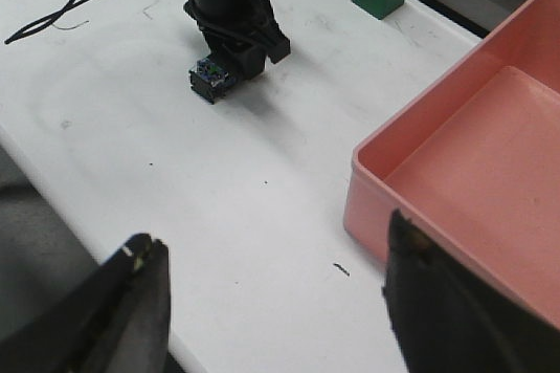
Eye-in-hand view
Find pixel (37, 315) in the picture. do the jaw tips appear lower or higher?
higher
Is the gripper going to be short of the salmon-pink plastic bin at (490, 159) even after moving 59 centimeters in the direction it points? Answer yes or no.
no
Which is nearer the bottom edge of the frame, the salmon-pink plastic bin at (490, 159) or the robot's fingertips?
the robot's fingertips
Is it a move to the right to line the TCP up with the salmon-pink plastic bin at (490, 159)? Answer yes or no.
yes
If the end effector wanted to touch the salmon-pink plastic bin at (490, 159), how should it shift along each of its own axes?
right 21.2 centimeters, then down 13.5 centimeters, then forward 36.1 centimeters
